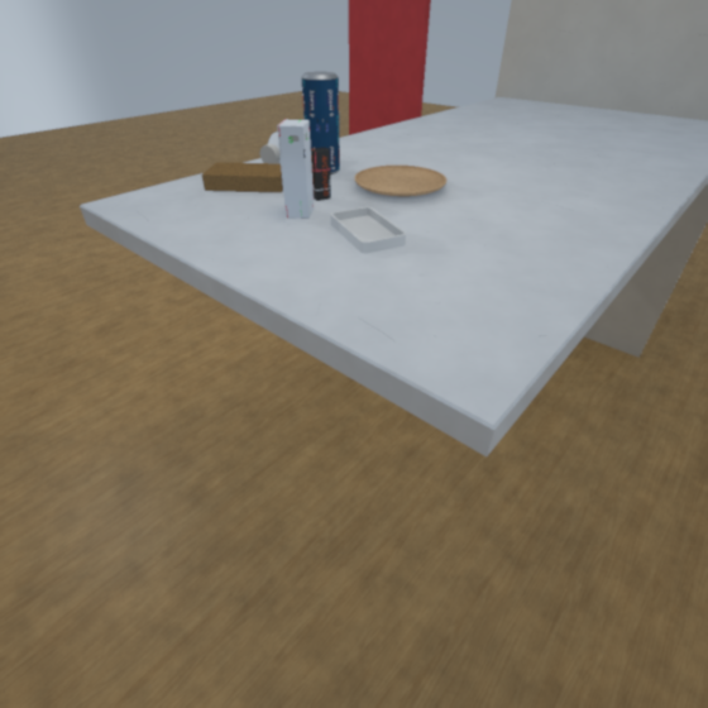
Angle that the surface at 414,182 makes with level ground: 1 degree
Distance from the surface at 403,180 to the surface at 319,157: 6.1 in
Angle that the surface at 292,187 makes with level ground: 90 degrees
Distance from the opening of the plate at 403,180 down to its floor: 0.4 in
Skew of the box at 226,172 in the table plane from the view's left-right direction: 5 degrees
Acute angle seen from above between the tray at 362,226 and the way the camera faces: 25 degrees
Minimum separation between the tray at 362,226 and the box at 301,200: 1.2 in
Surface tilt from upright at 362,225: 90 degrees
